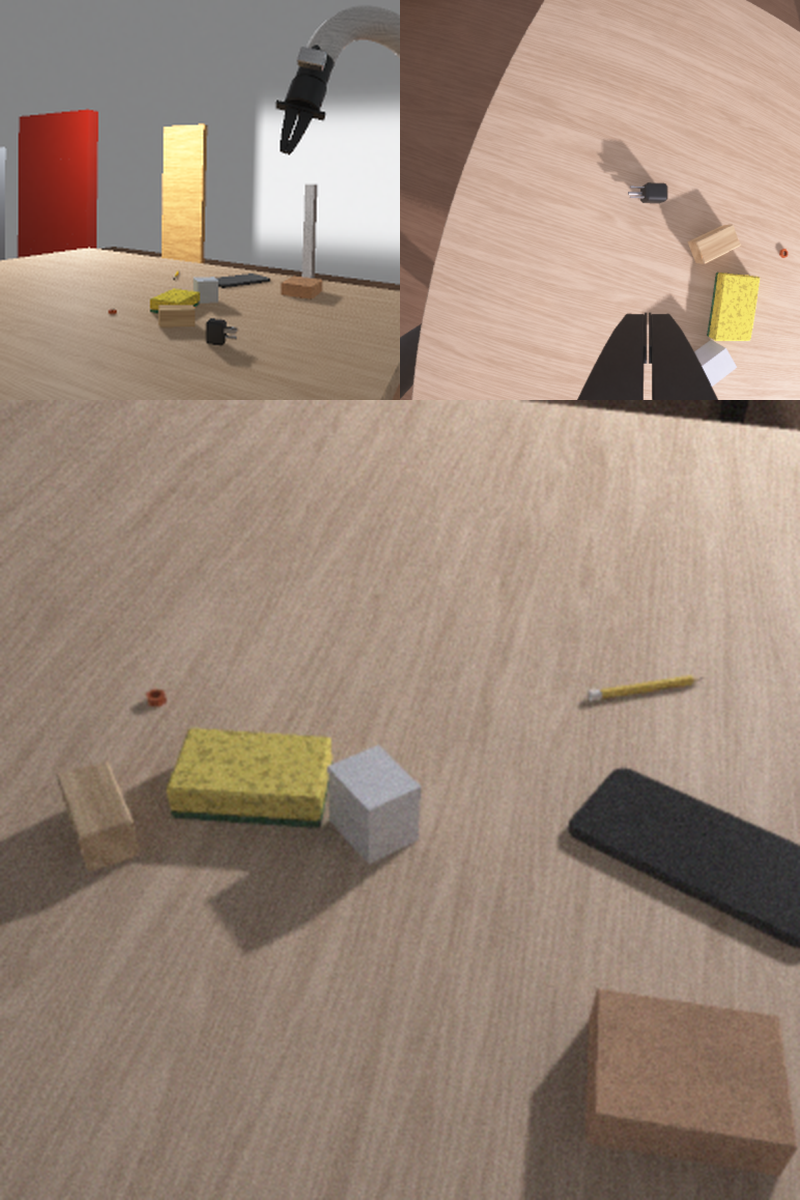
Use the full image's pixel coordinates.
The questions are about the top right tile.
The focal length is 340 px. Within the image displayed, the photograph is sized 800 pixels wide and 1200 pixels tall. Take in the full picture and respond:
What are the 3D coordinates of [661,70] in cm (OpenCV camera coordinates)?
(8.9, -19.8, 47.6)

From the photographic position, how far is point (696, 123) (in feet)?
1.552

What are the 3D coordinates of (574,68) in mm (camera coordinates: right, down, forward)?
(-40, -190, 458)

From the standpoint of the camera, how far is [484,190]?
42.2 cm

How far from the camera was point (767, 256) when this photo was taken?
0.464 metres

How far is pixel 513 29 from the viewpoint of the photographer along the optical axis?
1286 millimetres

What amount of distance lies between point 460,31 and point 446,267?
1249 millimetres

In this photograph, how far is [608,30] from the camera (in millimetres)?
473

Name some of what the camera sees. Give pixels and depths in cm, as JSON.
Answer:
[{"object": "sponge", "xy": [733, 307], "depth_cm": 42.0}, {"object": "plug", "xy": [651, 192], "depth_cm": 41.3}, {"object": "block", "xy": [714, 244], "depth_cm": 42.3}]

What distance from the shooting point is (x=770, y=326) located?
1.481 feet

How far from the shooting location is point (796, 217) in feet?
1.574

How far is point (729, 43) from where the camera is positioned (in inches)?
19.75
